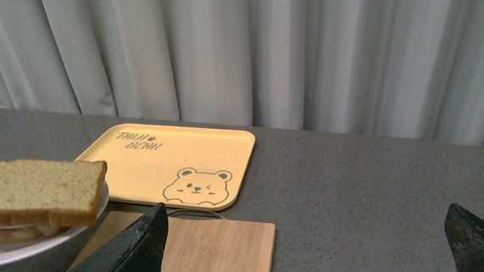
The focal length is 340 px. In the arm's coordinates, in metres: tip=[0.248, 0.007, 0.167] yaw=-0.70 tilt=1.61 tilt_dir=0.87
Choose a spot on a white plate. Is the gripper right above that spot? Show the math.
White plate: at (10, 255)
Spot straight below the gripper: below the picture
Offset right in the picture ~ -0.270 m
Offset up in the picture ~ 0.157 m
Picture right, in the arm's axes = (cos(yaw), sin(yaw)) = (cos(-0.70), sin(-0.70)) = (0.765, -0.644)
Picture up, in the arm's axes = (-sin(yaw), cos(yaw)) = (0.644, 0.765)
Move = offset right * picture right + offset up * picture up = -0.270 * (0.765, -0.644) + 0.157 * (0.644, 0.765) = (-0.105, 0.294) m
Target = tip + move = (0.248, 0.007) + (-0.105, 0.294) = (0.143, 0.301) m
Length of the move = sqrt((-0.105)**2 + 0.294**2) = 0.312 m
Lined up (within 0.02 m)? 0.312 >= 0.02, so no
